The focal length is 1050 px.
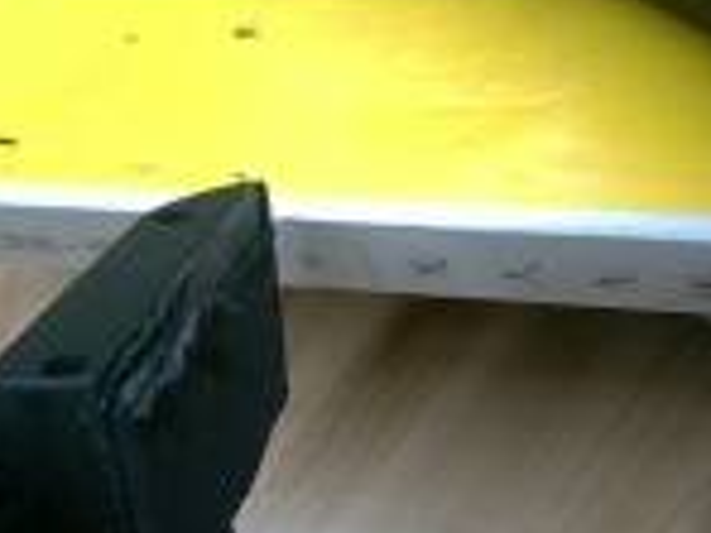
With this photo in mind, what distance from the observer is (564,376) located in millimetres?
163

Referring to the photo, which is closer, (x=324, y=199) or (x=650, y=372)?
(x=324, y=199)

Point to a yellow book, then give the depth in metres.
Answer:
(362, 64), 0.128 metres

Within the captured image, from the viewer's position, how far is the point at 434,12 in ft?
0.426

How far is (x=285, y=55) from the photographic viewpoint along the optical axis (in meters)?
0.133

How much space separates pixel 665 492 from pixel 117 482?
0.097 m

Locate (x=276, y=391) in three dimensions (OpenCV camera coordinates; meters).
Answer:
(-0.007, 0.012, 0.100)

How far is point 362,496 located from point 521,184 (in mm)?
68

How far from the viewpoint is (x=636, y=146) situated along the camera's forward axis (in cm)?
11.2

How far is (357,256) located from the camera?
120 mm

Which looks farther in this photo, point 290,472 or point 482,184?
point 290,472

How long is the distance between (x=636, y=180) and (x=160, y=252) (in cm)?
5.0

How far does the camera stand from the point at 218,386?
0.293 feet

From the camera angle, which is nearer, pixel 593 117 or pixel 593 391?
pixel 593 117

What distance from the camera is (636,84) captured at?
4.57 inches

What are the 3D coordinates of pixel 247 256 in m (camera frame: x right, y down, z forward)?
(-0.009, -0.001, 0.096)

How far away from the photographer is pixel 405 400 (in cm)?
16.9

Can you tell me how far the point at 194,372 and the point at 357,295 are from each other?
9.8 cm
